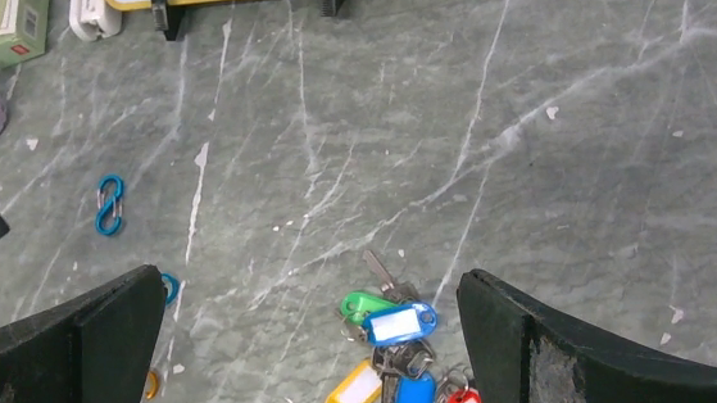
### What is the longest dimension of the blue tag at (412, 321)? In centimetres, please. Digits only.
4.5

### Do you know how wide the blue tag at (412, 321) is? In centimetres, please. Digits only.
2.1

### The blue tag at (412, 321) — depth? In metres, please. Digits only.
0.312

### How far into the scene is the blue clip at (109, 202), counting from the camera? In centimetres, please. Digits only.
41.2

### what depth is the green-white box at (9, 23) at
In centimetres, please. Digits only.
45.8

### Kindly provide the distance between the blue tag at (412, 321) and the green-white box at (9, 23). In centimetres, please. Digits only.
44.6

